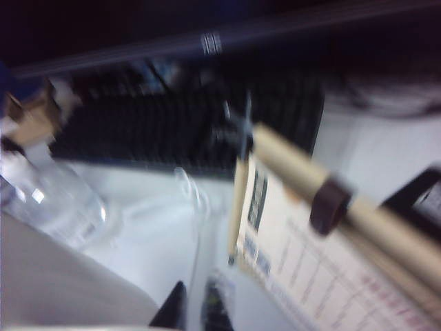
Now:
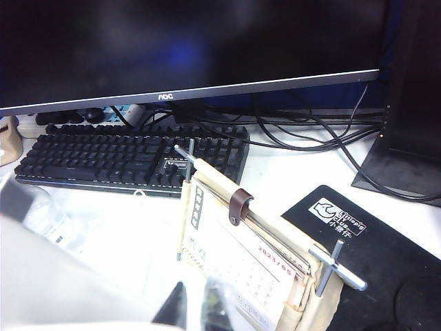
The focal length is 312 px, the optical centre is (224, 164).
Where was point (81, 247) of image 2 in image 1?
[117, 239]
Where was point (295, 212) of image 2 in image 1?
[397, 203]
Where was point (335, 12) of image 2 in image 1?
out of view
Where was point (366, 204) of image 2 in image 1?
out of view
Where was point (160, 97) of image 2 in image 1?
[204, 45]
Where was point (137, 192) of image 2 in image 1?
[179, 173]
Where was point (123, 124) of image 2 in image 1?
[165, 92]
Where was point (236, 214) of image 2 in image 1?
[325, 219]
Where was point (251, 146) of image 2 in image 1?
[324, 111]
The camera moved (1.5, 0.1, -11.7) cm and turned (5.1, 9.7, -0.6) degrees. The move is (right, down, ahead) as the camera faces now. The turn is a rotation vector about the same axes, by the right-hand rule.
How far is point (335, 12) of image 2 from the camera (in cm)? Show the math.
Match in image 1: out of view, so can't triangulate
Depth: about 38.6 cm
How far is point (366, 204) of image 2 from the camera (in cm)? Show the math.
Match in image 1: out of view, so can't triangulate
Depth: about 45.6 cm
